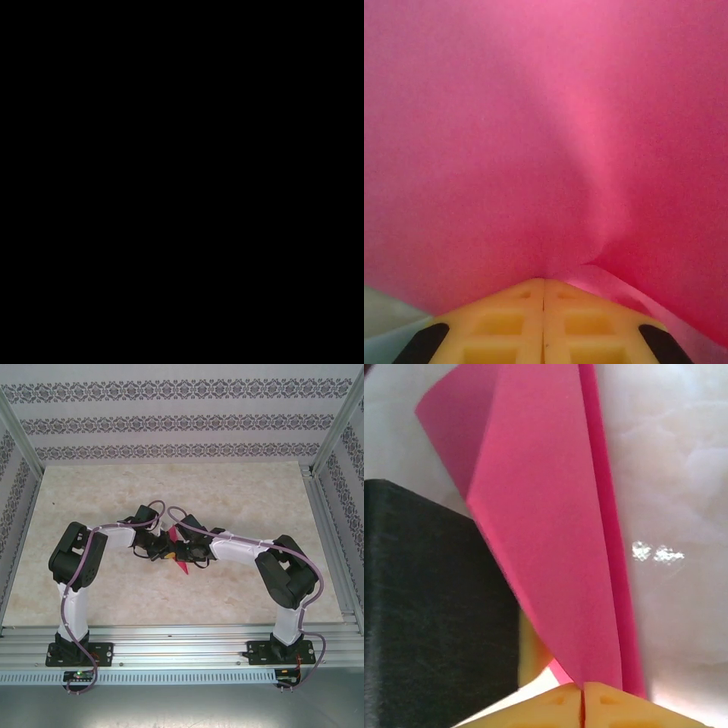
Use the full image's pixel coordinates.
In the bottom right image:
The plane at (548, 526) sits 0.049 metres from the gripper's fingertips.
